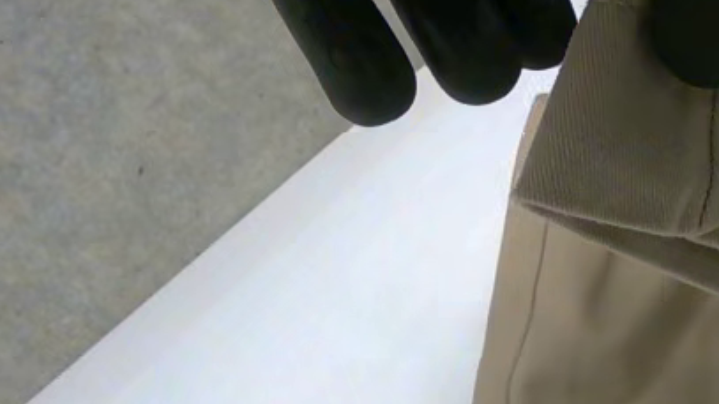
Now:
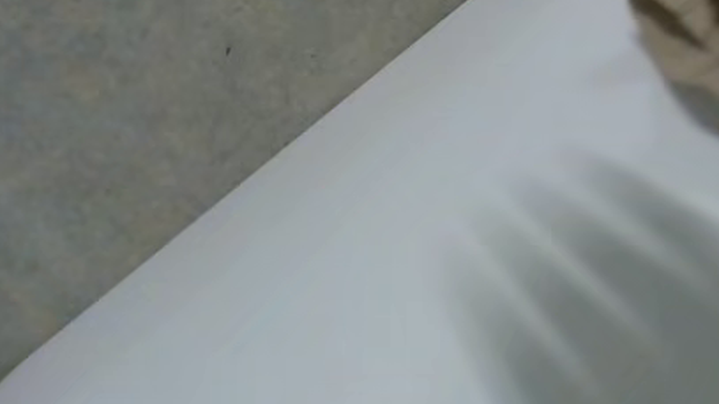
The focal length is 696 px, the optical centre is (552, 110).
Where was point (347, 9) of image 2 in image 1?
[254, 127]
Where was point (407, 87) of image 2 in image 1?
[310, 195]
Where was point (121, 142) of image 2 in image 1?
[33, 262]
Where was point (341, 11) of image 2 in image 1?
[249, 129]
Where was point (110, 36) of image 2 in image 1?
[26, 164]
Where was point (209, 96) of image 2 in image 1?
[122, 213]
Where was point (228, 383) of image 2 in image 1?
out of view
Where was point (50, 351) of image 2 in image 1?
out of view
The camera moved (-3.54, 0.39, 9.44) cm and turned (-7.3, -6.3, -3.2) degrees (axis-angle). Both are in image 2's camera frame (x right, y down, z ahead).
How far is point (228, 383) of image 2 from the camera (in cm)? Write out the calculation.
Same point in image 1: out of view, so can't triangulate
Depth ~ 35.6 cm
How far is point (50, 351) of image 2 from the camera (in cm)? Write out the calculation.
Same point in image 1: out of view, so can't triangulate
Depth ~ 56.9 cm
